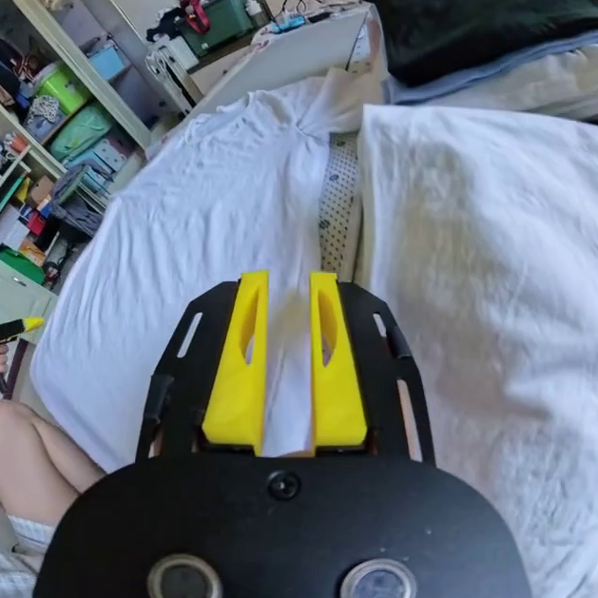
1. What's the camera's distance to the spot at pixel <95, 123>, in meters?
Approximately 2.266 meters.
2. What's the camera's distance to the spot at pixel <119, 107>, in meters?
Approximately 2.345 meters.
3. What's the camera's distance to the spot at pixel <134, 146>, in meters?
Approximately 2.920 meters.
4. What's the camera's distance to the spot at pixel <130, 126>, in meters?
Approximately 2.538 meters.
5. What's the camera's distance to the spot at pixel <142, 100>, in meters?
Approximately 2.935 meters.
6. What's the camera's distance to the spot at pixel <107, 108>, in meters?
Approximately 2.214 meters.
